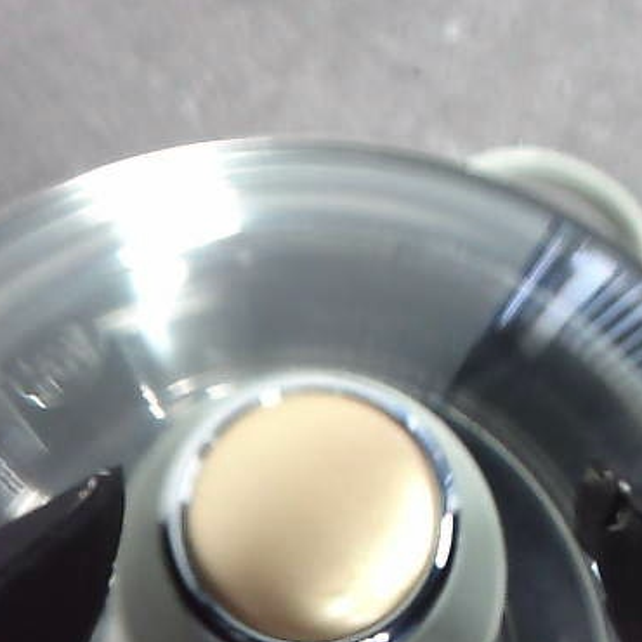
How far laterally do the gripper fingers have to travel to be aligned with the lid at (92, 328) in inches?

left by 2.8 inches

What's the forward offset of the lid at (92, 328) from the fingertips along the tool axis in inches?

3.5 inches

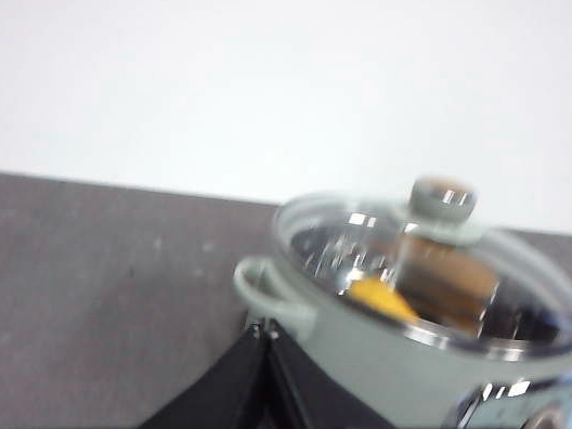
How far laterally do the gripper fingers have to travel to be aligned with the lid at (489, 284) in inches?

right by 7.9 inches

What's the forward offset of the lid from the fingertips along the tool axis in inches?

11.2 inches

